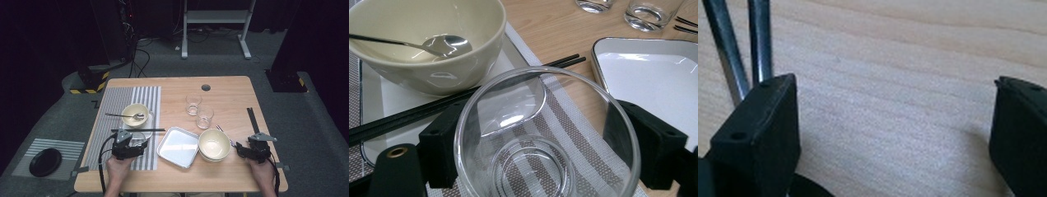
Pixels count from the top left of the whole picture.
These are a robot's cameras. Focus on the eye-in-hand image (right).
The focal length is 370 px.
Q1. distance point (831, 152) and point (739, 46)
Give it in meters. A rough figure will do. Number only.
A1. 0.05

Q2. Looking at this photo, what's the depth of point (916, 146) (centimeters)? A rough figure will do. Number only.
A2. 11

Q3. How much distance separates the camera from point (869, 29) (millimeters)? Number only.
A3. 128

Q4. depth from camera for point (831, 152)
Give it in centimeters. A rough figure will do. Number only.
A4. 11

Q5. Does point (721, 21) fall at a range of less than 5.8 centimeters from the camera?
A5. Nope

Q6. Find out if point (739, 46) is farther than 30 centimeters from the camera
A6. Nope

